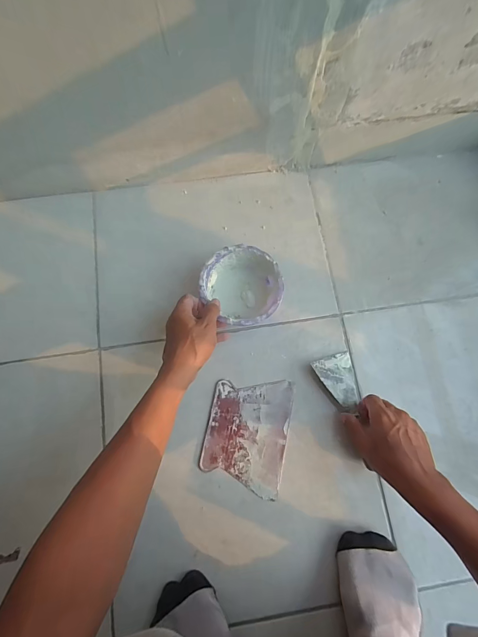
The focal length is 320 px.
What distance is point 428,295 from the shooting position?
543 millimetres

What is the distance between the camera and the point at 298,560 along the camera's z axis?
443 mm

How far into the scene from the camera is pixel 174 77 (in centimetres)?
40.0

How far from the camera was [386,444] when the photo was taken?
1.282ft

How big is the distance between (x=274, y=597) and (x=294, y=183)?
654 millimetres

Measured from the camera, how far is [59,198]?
57.1 centimetres

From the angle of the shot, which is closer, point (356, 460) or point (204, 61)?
point (204, 61)

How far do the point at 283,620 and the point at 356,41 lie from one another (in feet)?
2.444

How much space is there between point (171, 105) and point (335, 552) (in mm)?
666

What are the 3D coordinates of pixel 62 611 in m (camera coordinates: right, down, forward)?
(-0.136, 0.227, 0.243)

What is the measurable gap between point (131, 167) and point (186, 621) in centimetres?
66.6

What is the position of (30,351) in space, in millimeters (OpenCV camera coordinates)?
(-333, 53, 505)

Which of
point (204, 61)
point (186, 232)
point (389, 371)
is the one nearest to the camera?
point (204, 61)

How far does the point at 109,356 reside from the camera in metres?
0.510

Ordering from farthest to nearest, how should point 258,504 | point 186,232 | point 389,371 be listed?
point 186,232 → point 389,371 → point 258,504

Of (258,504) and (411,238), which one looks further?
(411,238)

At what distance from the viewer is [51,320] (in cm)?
51.9

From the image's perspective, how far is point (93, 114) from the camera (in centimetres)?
44.4

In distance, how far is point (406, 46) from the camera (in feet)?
1.300

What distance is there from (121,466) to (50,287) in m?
0.358

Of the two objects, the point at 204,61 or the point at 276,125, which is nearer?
the point at 204,61

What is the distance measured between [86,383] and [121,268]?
20.0 centimetres

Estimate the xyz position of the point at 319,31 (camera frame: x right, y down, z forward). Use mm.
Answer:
(94, -333, 366)
